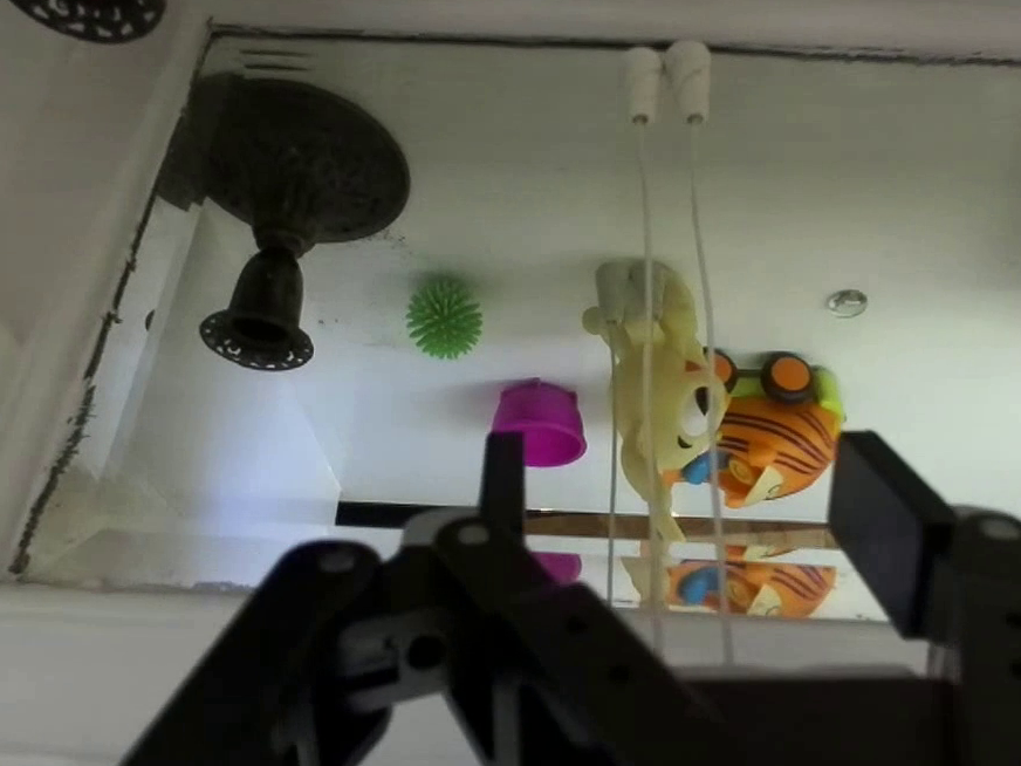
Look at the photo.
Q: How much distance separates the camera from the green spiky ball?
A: 41.5cm
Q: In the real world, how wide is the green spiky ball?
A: 3.8cm
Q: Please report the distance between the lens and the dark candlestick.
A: 33.8cm
